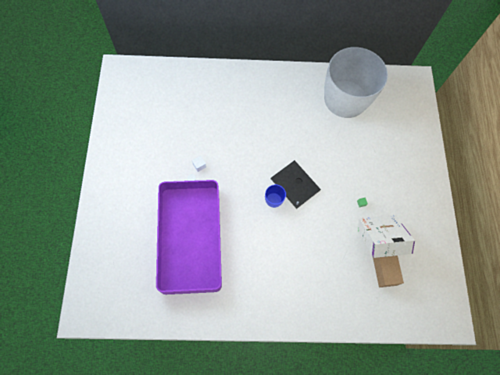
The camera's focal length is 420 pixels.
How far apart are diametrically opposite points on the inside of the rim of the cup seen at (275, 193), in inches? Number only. 2.0
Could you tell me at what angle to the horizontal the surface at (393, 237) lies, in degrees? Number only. 41
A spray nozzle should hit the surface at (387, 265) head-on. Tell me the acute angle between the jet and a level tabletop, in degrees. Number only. 90
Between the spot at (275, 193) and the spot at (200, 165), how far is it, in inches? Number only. 8.3
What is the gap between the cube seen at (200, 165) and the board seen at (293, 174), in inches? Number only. 6.9
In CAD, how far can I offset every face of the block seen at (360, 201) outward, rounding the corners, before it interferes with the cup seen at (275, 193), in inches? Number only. 7.7
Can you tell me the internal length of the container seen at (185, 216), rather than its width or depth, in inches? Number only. 10.4
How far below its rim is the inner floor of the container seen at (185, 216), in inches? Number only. 2.0
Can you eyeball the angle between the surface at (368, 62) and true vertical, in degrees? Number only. 4
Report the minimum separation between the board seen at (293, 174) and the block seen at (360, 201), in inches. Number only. 3.9
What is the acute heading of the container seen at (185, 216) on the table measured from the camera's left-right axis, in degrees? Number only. 87
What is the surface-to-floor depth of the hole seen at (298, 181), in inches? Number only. 0.2
